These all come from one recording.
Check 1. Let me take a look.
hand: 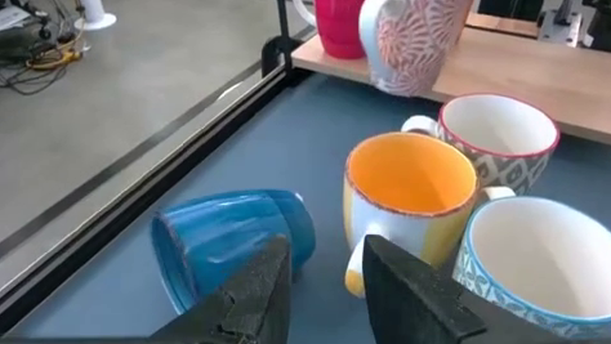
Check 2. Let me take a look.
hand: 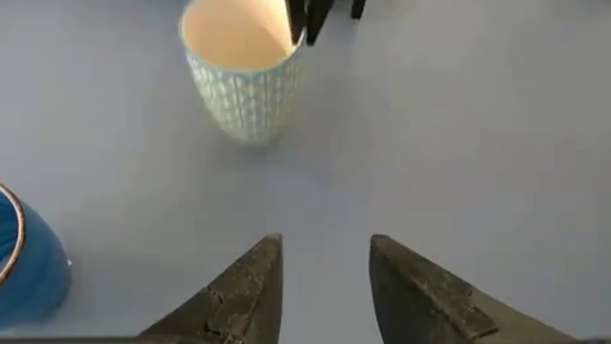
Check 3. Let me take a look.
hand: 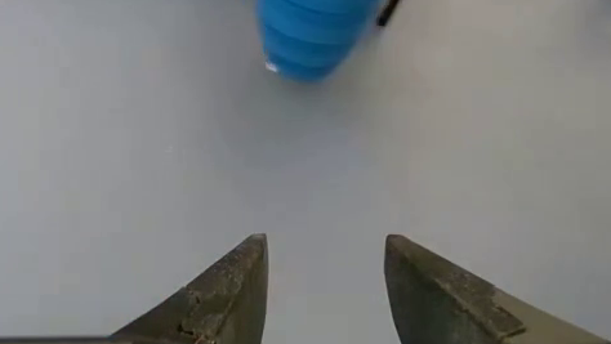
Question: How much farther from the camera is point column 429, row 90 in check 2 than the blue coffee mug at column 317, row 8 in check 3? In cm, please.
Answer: 19.3 centimeters

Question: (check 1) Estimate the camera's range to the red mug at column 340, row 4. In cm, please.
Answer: 48.5 centimeters

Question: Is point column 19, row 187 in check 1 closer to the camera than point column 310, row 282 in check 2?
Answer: No

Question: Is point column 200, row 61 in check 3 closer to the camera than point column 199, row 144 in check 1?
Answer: Yes

